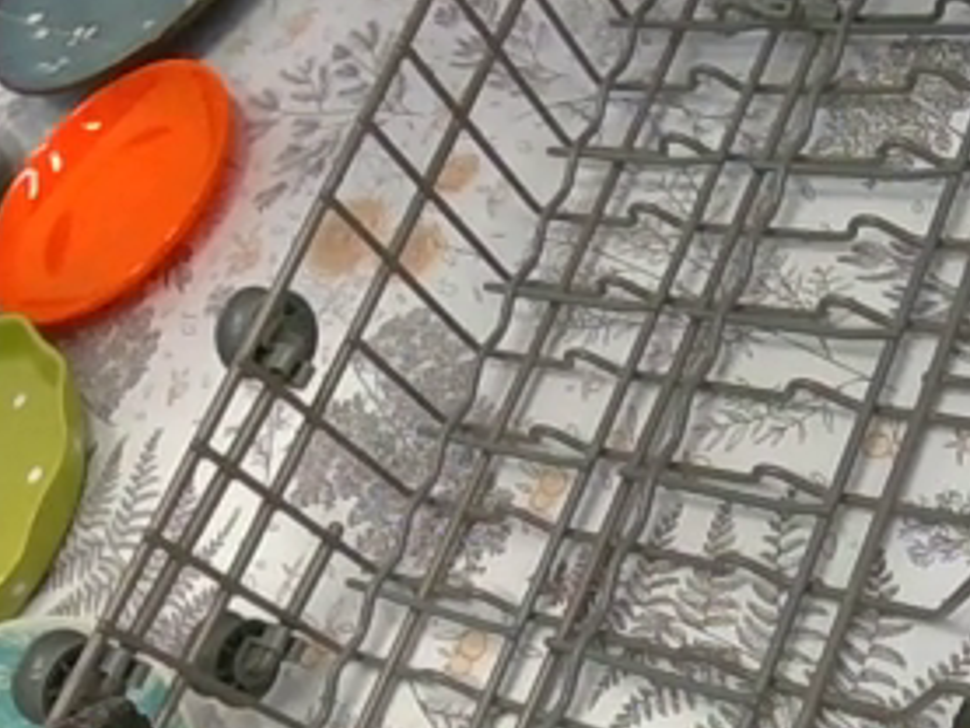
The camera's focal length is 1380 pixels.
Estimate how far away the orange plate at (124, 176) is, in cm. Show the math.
Physical size ≈ 14.7 cm
Opposite edges: (0, 307), (222, 85)
Size in pixels = √((222 − 0)² + (307 − 85)²) = 314 px
Depth = focal length × physical size ÷ size in pixels = 1380 × 14.7 ÷ 314 = 64.6 cm
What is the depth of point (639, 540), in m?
0.418
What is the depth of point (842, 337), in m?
0.418
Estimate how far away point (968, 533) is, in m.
0.372
